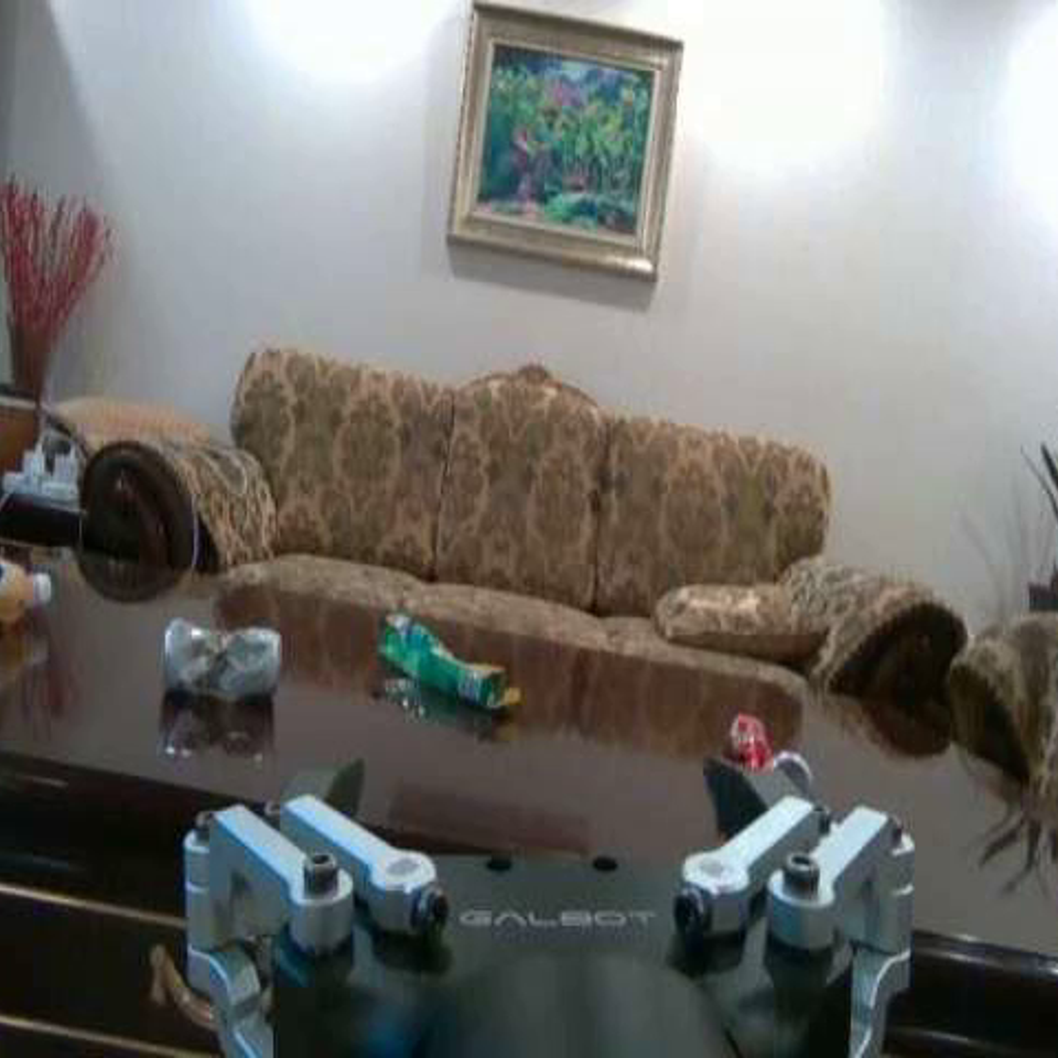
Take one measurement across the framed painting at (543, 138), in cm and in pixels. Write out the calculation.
Physical size ≈ 79.5 cm
Edge pixels: (459, 129), (672, 154)
Size in pixels = √((672 - 459)² + (154 - 129)²) = 214 px
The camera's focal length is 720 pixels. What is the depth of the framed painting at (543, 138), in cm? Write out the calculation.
Distance = focal length × physical size / size in pixels = 720 × 79.5 / 214 = 267.5 cm
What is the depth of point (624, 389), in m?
2.72
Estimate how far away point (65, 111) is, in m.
2.72
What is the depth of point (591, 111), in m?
2.67
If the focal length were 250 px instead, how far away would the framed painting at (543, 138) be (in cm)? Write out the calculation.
Distance = focal length × physical size / size in pixels = 250 × 79.5 / 214 = 92.9 cm
